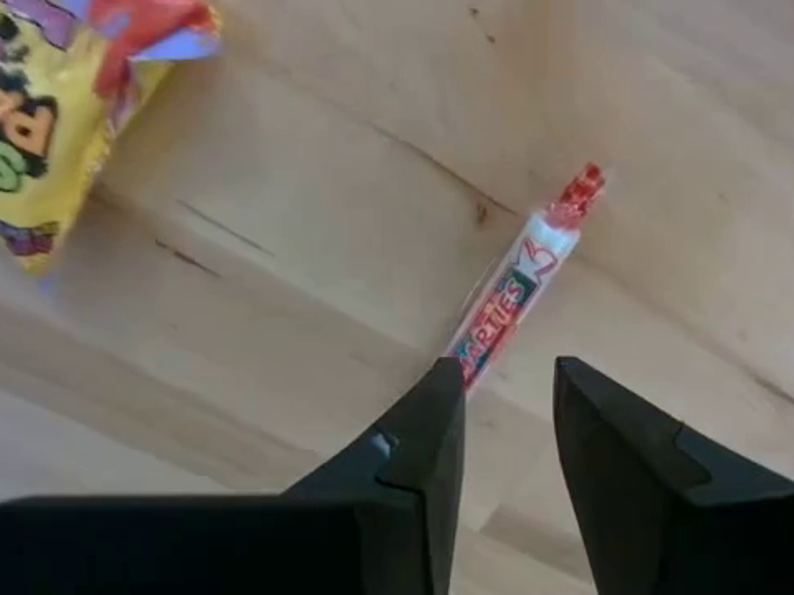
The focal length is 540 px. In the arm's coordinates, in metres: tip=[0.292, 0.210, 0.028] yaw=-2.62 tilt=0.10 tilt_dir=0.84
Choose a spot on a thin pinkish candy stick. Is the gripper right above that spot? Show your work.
Thin pinkish candy stick: pixel (520, 283)
Spot straight below the gripper: (521, 327)
Offset right in the picture ≈ -0.001 m
Offset up in the picture ≈ 0.011 m
Picture right, in the arm's axes = (cos(yaw), sin(yaw)) = (cos(-2.62), sin(-2.62)) = (-0.867, -0.498)
Picture up, in the arm's axes = (-sin(yaw), cos(yaw)) = (0.498, -0.867)
Move = offset right * picture right + offset up * picture up = -0.001 * (-0.867, -0.498) + 0.011 * (0.498, -0.867) = (0.006, -0.009) m
New position = tip + move = (0.292, 0.210) + (0.006, -0.009) = (0.298, 0.201) m
Length of the move = sqrt(0.006^2 + (-0.009)^2) = 0.011 m
Lined up (within 0.02 m)? 0.011 < 0.02, so yes
